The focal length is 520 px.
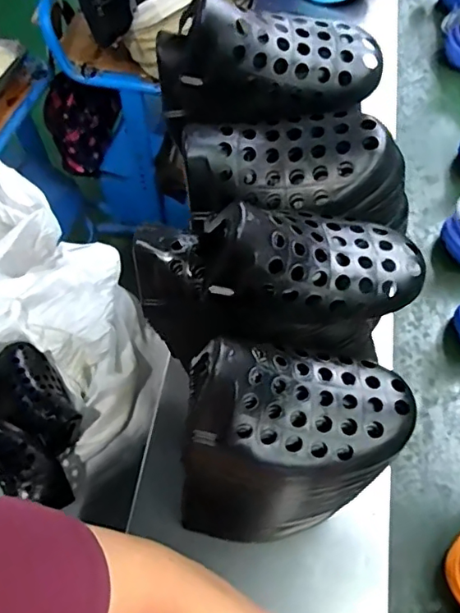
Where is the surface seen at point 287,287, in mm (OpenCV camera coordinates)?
(36, -11, 326)

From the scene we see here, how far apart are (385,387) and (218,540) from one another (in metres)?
0.23

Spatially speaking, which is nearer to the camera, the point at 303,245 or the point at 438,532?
the point at 303,245

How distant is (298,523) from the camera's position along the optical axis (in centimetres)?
45.0

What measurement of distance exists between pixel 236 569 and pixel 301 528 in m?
0.07

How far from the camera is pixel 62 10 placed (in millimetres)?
1109

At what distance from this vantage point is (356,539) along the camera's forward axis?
1.546 feet

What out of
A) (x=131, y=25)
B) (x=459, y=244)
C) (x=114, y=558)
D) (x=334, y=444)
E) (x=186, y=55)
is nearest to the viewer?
(x=114, y=558)

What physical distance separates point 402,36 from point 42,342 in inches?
30.85

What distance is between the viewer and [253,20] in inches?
14.81

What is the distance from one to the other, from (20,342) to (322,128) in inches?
19.32

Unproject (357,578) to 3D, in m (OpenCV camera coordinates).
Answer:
(0.114, 0.243, 0.460)

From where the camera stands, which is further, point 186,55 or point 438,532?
point 438,532

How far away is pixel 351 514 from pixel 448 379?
0.20 m

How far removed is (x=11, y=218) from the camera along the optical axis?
806mm

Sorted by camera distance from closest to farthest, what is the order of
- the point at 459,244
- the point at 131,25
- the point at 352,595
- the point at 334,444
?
1. the point at 334,444
2. the point at 352,595
3. the point at 459,244
4. the point at 131,25

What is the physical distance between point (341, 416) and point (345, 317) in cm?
6.6

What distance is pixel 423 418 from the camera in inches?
22.07

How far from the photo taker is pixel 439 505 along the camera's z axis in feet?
1.68

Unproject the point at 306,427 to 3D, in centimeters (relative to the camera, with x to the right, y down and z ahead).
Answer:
(4.7, 7.5, 32.3)

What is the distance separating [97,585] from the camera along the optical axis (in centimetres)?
26.6

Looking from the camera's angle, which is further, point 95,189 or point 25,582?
point 95,189

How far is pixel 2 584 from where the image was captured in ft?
0.74
